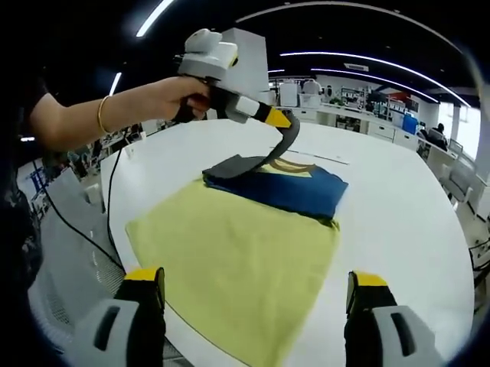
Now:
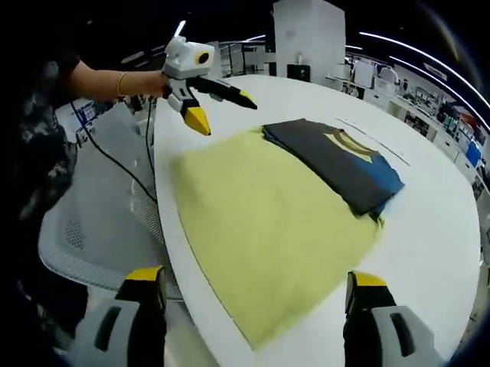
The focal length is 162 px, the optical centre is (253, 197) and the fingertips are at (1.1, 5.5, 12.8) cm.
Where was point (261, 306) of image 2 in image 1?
[254, 337]
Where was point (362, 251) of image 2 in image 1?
[327, 258]
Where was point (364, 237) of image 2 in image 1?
[324, 244]
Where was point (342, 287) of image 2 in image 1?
[328, 293]
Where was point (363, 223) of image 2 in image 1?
[319, 232]
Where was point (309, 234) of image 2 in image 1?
[273, 259]
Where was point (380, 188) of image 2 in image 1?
[326, 195]
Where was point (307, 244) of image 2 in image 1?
[274, 269]
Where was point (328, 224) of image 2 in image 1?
[288, 244]
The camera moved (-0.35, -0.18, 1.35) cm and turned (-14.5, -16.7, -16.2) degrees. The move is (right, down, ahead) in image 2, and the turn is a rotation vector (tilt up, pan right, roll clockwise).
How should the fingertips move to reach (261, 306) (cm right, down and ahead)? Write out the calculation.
In image 1: (254, 337)
Lens distortion: too large to triangulate
Estimated depth ~ 14.2 cm
Right of the camera ~ 0.9 cm
Down from the camera ~ 11.3 cm
Offset = (right, down, depth) - fingertips = (0.9, 11.3, 14.2) - (1.1, 5.5, 12.8) = (-0.2, 5.8, 1.4) cm
Would closing now pinch that exact spot? no
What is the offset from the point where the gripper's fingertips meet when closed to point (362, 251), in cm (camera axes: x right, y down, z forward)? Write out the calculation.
In image 1: (327, 258)
Lens distortion: too large to triangulate
Estimated depth ~ 16.9 cm
Right of the camera ~ 14.4 cm
Down from the camera ~ 7.1 cm
Offset = (right, down, depth) - fingertips = (14.4, 7.1, 16.9) - (1.1, 5.5, 12.8) = (13.3, 1.6, 4.1) cm
Would closing now pinch that exact spot? no
